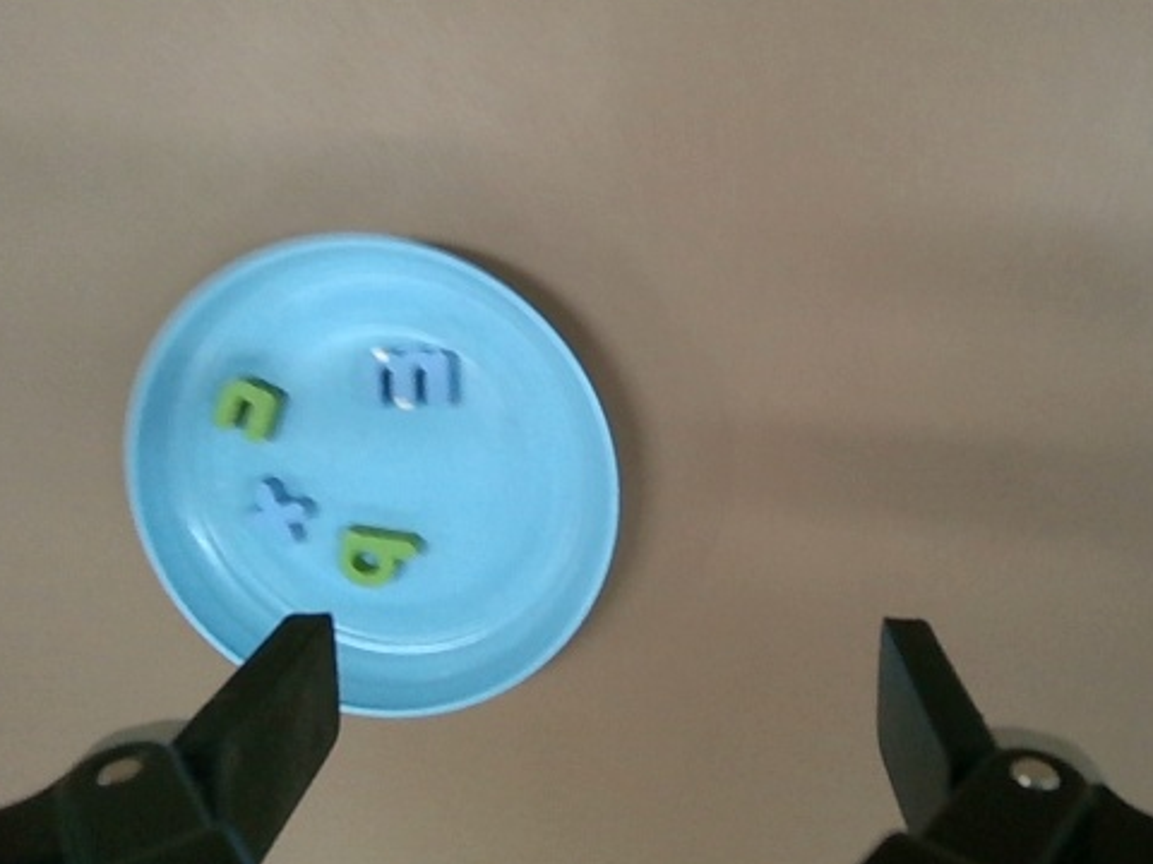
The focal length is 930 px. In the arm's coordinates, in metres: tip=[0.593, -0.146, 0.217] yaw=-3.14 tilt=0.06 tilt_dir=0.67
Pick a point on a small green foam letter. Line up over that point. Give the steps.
Small green foam letter: pixel (251, 406)
Where the gripper would land: (668, 403)
Offset right in the image ≈ -0.175 m
Offset up in the image ≈ 0.000 m
Image right, in the arm's axes = (cos(yaw), sin(yaw)) = (cos(-3.14), sin(-3.14)) = (-1.000, -0.002)
Image up, in the arm's axes = (-sin(yaw), cos(yaw)) = (0.002, -1.000)
Move = offset right × image right + offset up × image up = -0.175 × (-1.000, -0.002) + 0.000 × (0.002, -1.000) = (0.175, 0.000) m
Target = tip + move = (0.593, -0.146) + (0.175, 0.000) = (0.768, -0.146) m
Length of the move = √(0.175² + 0.000²) = 0.175 m
Lined up before moving (within 0.02 m)? 0.175 ≥ 0.02, so no
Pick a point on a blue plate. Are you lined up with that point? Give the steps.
Blue plate: pixel (366, 440)
Where the gripper would land: (668, 403)
Offset right in the image ≈ -0.126 m
Offset up in the image ≈ -0.014 m
Image right, in the arm's axes = (cos(yaw), sin(yaw)) = (cos(-3.14), sin(-3.14)) = (-1.000, -0.002)
Image up, in the arm's axes = (-sin(yaw), cos(yaw)) = (0.002, -1.000)
Move = offset right × image right + offset up × image up = -0.126 × (-1.000, -0.002) + (-0.014) × (0.002, -1.000) = (0.126, 0.014) m
Target = tip + move = (0.593, -0.146) + (0.126, 0.014) = (0.719, -0.132) m
Length of the move = √(0.126² + 0.014²) = 0.127 m
Lined up (within 0.02 m)? 0.127 ≥ 0.02, so no
